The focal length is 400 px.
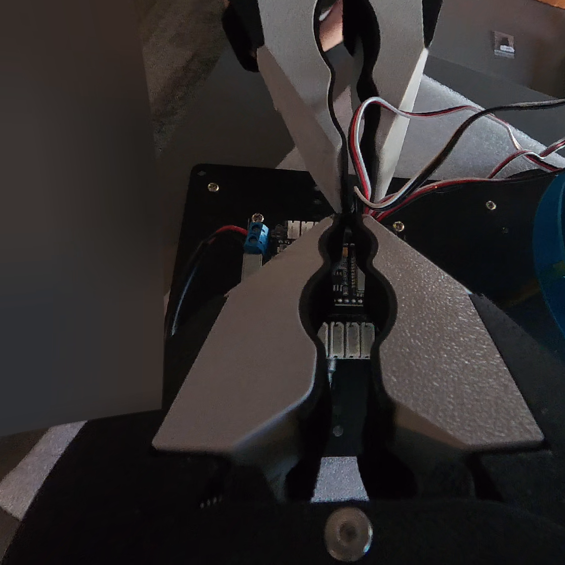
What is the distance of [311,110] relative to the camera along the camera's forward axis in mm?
138

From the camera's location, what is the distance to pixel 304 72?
0.448 ft

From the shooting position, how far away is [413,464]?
0.232 feet

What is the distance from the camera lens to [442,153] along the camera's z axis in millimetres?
149

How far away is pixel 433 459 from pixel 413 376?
14 millimetres

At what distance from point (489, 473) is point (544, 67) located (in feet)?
3.00

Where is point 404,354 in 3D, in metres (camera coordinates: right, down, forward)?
(0.026, 0.014, 0.078)

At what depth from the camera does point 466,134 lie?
0.697 ft

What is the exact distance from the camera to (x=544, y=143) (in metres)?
0.22

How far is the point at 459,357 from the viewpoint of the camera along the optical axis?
0.08m

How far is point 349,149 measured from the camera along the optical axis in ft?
0.45

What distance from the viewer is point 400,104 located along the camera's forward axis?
0.14 m

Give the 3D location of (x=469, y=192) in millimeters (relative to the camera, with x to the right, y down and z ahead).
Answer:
(101, -48, 195)

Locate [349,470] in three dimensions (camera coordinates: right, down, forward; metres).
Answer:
(0.029, 0.075, 0.163)
